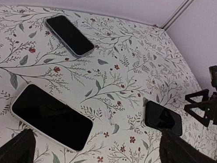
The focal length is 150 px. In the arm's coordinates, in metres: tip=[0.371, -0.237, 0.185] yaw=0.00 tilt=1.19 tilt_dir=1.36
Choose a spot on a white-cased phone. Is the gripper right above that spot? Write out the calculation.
White-cased phone: pixel (51, 116)
Spot straight below the gripper: (49, 154)
Gap right in the image ≈ -0.006 m
Gap up in the image ≈ 0.067 m
Image right, in the arm's axes = (cos(yaw), sin(yaw)) = (cos(0.00), sin(0.00)) = (1.000, 0.000)
Image up, in the arm's axes = (-sin(yaw), cos(yaw)) = (0.000, 1.000)
Move = gap right · image right + gap up · image up = -0.006 · (1.000, 0.000) + 0.067 · (0.000, 1.000) = (-0.006, 0.067) m
Goal = tip + move = (0.371, -0.237) + (-0.006, 0.067) = (0.365, -0.170) m
Length of the move = √((-0.006)² + 0.067²) = 0.067 m
Lined up (within 0.02 m)? 0.067 ≥ 0.02, so no
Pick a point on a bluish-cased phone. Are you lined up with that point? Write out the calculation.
Bluish-cased phone: pixel (69, 35)
Spot straight below the gripper: (49, 154)
Gap right in the image ≈ 0.001 m
Gap up in the image ≈ 0.288 m
Image right, in the arm's axes = (cos(yaw), sin(yaw)) = (cos(0.00), sin(0.00)) = (1.000, 0.000)
Image up, in the arm's axes = (-sin(yaw), cos(yaw)) = (0.000, 1.000)
Move = gap right · image right + gap up · image up = 0.001 · (1.000, 0.000) + 0.288 · (0.000, 1.000) = (0.001, 0.288) m
Goal = tip + move = (0.371, -0.237) + (0.001, 0.288) = (0.372, 0.051) m
Length of the move = √(0.001² + 0.288²) = 0.288 m
Lined up (within 0.02 m)? 0.288 ≥ 0.02, so no
